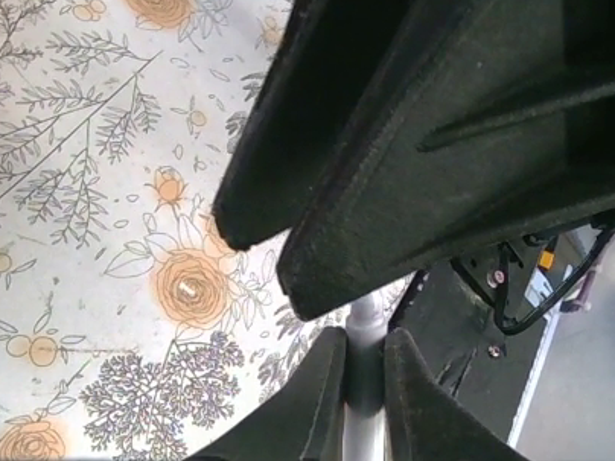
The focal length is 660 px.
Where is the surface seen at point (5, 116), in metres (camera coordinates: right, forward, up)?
(-0.137, 0.315, 0.052)

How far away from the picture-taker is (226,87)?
1.293 feet

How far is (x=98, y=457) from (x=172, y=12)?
24.4cm

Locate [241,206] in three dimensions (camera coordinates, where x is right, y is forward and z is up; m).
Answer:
(-0.013, 0.134, 0.005)

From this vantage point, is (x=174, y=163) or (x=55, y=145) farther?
(x=174, y=163)

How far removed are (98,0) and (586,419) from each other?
0.455 metres

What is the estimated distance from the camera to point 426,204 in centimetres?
11.9

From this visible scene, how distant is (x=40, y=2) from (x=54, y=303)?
0.153 m

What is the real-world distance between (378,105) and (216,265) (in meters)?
0.253

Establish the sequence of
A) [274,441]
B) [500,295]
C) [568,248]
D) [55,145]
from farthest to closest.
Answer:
[568,248]
[500,295]
[55,145]
[274,441]

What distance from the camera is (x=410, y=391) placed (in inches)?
3.88

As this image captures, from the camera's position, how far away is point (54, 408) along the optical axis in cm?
28.7

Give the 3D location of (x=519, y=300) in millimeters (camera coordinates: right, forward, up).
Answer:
(163, 485, -54)

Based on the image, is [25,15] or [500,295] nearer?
[25,15]

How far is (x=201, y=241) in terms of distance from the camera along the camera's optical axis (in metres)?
0.354

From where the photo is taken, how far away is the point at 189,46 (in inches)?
15.24

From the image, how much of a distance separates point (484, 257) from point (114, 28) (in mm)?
288

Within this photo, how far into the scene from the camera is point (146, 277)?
0.329 m

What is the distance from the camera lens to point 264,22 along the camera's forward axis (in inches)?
16.82

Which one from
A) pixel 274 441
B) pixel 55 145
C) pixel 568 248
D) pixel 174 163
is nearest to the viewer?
pixel 274 441

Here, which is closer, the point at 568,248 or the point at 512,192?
the point at 512,192

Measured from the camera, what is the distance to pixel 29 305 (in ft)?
0.967
